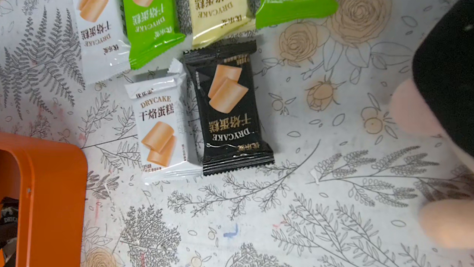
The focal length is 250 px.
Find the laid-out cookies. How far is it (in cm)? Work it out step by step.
Pixel: (165, 120)
Edges: (155, 79), (172, 177)
Size in pixels = √((172 - 155)² + (177 - 79)²) = 99 px
True size ≈ 7.4 cm
Depth = focal length · true size / size in pixels = 250 · 7.4 / 99 = 18.7 cm
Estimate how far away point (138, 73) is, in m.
0.221
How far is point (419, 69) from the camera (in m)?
0.125
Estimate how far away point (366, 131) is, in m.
0.167
